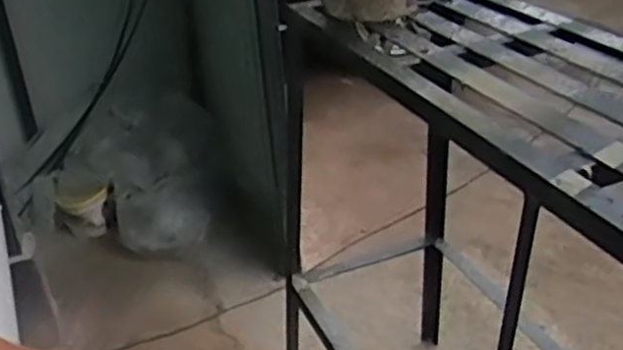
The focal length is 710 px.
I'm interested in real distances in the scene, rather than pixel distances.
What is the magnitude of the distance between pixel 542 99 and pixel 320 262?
1890mm

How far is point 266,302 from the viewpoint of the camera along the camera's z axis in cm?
249.4

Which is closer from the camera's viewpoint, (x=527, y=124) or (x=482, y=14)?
(x=527, y=124)

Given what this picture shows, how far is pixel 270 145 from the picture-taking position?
2.362 meters

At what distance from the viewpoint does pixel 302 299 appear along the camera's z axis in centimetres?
179.2

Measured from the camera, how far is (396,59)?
3.733 feet

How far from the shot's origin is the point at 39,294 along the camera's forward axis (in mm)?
2241

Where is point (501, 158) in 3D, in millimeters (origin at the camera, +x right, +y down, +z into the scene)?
(231, -20, 881)

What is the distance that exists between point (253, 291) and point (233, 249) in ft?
0.658

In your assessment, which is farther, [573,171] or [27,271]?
[27,271]

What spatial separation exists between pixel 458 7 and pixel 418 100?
0.420 meters

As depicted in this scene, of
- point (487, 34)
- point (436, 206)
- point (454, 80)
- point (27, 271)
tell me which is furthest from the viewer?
point (27, 271)

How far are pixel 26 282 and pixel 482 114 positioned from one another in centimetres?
172.7

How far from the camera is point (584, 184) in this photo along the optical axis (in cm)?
80.0

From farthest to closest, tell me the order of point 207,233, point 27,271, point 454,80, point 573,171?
point 207,233 > point 27,271 > point 454,80 > point 573,171

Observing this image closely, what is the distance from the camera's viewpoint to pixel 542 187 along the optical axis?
2.694ft

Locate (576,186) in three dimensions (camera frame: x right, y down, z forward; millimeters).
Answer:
(291, 12, 801)

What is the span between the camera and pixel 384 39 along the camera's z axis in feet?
3.966

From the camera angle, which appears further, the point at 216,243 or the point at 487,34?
the point at 216,243

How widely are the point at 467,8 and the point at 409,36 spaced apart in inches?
7.15

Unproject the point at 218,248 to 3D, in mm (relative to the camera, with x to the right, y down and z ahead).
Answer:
(-358, 279, 2689)

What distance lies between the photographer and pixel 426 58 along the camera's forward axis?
115.9cm

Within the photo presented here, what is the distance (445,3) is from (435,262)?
867 millimetres
